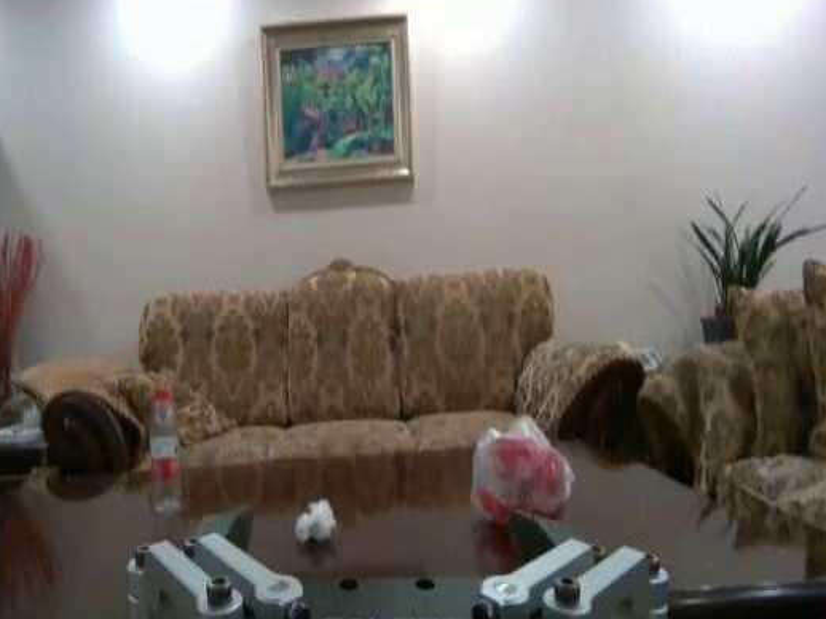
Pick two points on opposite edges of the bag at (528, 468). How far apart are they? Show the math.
Actual size ≈ 15.8 cm
Opposite edges: (472, 475), (566, 464)
Apparent size = √((566 − 472)² + (475 − 464)²) = 95 px
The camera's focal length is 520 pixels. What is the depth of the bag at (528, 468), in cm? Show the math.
Distance from the camera = focal length × actual size ÷ apparent size = 520 × 15.8 ÷ 95 = 86.5 cm
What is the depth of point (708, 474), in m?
1.433
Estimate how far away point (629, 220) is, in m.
2.670
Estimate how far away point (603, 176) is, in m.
2.668
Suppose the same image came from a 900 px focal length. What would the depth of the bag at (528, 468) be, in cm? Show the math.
Distance from the camera = focal length × actual size ÷ apparent size = 900 × 15.8 ÷ 95 = 149.7 cm
